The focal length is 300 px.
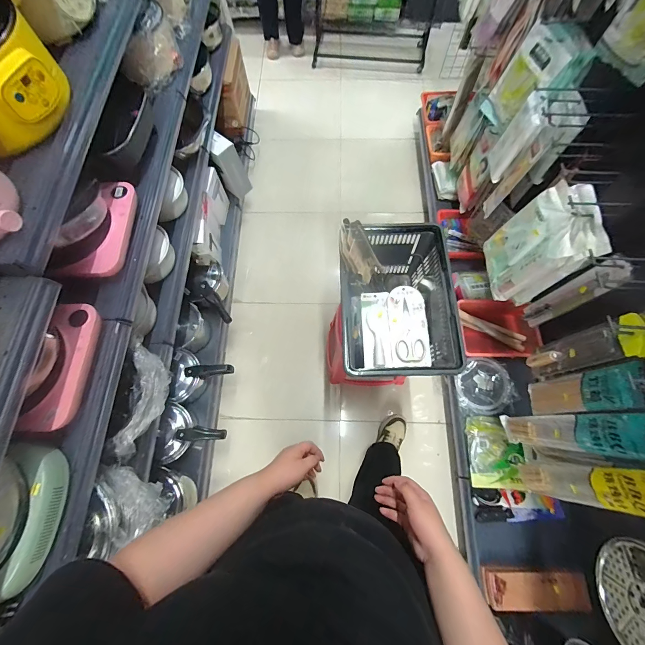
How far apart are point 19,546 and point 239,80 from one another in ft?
6.513

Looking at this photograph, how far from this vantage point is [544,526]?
1076mm

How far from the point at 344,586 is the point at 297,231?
1584 millimetres

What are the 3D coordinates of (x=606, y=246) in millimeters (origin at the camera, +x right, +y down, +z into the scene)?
(698, -187, 739)

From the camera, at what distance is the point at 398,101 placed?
2205mm

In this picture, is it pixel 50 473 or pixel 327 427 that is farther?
pixel 327 427

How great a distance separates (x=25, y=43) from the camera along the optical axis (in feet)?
1.773

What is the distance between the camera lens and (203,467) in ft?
3.892

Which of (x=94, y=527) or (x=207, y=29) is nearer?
(x=94, y=527)

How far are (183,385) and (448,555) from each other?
1.023 metres

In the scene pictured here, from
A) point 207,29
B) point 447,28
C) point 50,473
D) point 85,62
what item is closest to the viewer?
point 50,473

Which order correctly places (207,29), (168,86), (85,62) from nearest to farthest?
(85,62)
(168,86)
(207,29)

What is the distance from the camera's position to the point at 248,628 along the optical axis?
304 mm

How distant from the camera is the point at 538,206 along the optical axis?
0.846 m

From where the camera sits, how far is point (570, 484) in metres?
0.774

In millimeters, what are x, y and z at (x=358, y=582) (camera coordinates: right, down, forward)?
(40, 293, 339)

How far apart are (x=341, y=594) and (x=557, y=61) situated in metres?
1.347

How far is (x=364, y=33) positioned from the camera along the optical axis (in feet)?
7.017

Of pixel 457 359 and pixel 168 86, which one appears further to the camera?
pixel 168 86

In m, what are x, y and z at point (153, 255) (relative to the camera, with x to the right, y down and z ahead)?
(-0.547, -0.217, 0.972)

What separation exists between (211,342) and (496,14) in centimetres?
163.6

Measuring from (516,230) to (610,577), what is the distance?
88.5 cm

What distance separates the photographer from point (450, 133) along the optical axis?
4.968 ft
